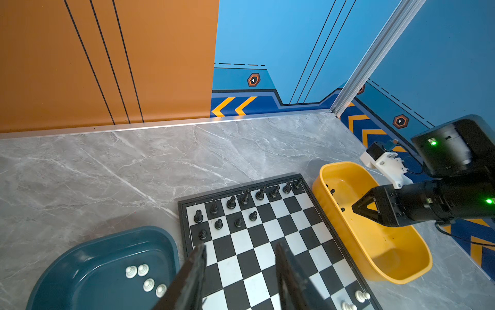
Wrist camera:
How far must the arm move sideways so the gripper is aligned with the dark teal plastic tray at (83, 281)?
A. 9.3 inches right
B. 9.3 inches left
B
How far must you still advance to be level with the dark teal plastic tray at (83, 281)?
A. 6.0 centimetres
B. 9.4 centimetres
B
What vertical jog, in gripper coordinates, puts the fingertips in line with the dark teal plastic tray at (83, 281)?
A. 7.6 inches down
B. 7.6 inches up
A
